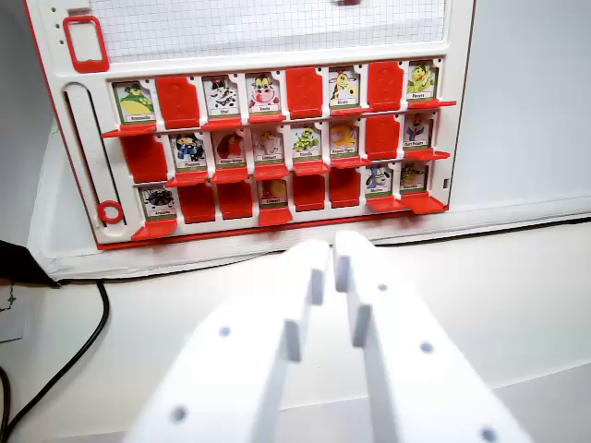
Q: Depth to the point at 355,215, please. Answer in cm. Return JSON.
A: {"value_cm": 29}
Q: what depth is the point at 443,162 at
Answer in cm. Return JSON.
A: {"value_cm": 28}
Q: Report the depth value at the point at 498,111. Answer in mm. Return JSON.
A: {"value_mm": 298}
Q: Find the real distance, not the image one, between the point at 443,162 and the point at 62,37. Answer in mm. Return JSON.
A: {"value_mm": 302}
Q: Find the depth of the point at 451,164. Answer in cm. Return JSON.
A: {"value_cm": 28}
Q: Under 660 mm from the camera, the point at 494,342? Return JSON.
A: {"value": true}
